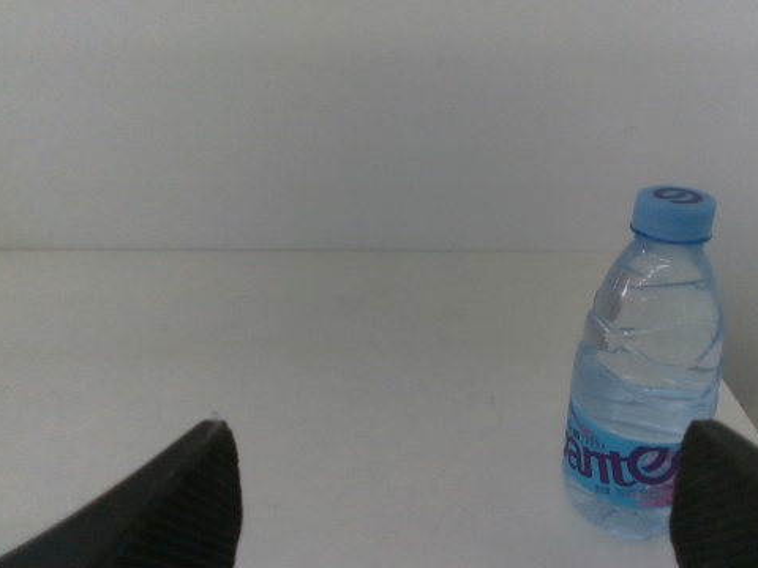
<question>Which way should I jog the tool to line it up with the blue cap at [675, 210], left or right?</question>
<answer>right</answer>
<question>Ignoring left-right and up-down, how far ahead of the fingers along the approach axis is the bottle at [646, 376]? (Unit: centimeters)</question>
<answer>16.7</answer>
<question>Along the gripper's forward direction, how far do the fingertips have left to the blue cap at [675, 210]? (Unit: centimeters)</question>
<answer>16.8</answer>
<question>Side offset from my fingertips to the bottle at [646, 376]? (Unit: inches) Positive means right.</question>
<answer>3.4</answer>
